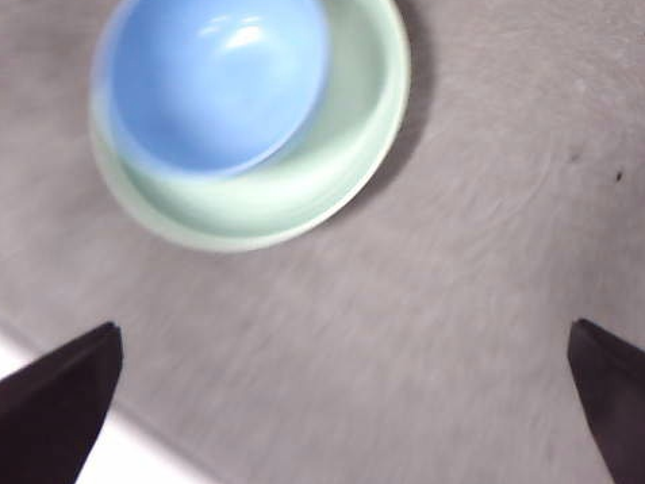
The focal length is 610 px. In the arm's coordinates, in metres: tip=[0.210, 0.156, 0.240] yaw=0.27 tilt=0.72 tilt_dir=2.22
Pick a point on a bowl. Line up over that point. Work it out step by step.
Bowl: pixel (212, 57)
Where the gripper would land: (469, 363)
Error right in the picture ≈ -0.147 m
Error up in the picture ≈ 0.183 m
Picture right, in the arm's axes = (cos(yaw), sin(yaw)) = (cos(0.27), sin(0.27)) = (0.964, 0.267)
Picture up, in the arm's axes = (-sin(yaw), cos(yaw)) = (-0.267, 0.964)
Move = error right · picture right + error up · picture up = -0.147 · (0.964, 0.267) + 0.183 · (-0.267, 0.964) = (-0.191, 0.137) m
Target = tip + move = (0.210, 0.156) + (-0.191, 0.137) = (0.019, 0.293) m
Distance to move = √((-0.191)² + 0.137²) = 0.235 m
Lined up to begin with (within 0.02 m)? 0.235 ≥ 0.02, so no
